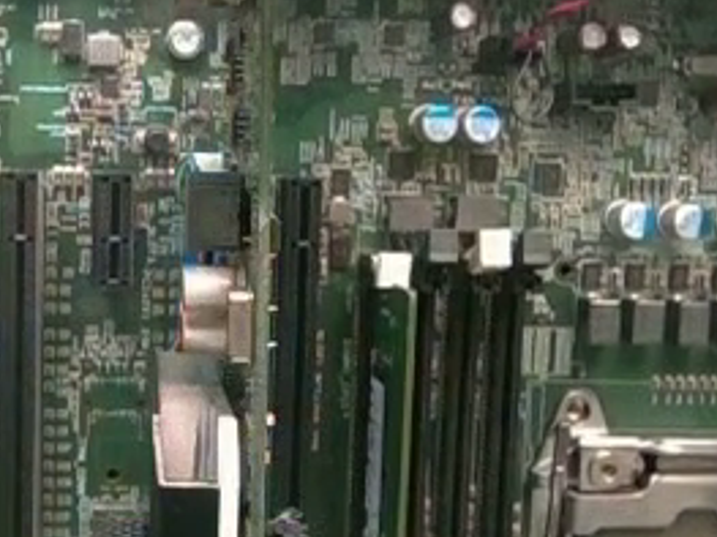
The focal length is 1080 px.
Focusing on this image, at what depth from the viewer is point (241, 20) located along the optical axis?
0.236 meters

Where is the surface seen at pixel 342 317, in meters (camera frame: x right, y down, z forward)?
(-0.004, 0.011, 0.248)

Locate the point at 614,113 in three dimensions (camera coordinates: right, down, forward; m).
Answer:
(0.057, -0.035, 0.256)

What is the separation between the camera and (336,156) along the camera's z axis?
0.802ft

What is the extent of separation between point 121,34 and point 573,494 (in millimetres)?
146

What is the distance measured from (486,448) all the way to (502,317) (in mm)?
31

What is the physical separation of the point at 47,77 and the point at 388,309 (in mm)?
90

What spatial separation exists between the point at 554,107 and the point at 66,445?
13.4 centimetres

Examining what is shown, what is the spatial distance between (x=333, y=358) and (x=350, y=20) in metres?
0.076

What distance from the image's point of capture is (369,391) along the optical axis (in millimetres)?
248

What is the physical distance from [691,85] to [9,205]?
156 millimetres

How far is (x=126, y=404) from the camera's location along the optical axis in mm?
241

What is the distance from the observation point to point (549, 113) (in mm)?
253

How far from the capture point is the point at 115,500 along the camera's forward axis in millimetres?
243

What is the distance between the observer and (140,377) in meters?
0.241

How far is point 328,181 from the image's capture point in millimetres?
245

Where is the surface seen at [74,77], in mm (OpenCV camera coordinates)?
(-62, -42, 230)

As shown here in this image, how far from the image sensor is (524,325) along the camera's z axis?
25.4cm
